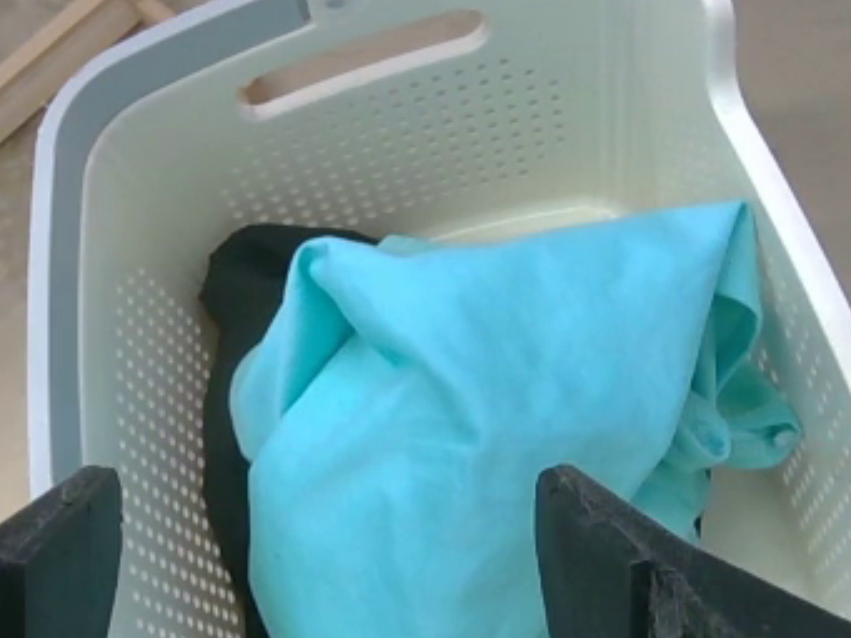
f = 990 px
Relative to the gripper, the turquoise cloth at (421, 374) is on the right.
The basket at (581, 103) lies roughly 360 mm from the fingertips.
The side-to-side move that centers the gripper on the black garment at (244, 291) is 42 mm to the left.
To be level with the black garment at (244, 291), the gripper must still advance 251 mm.
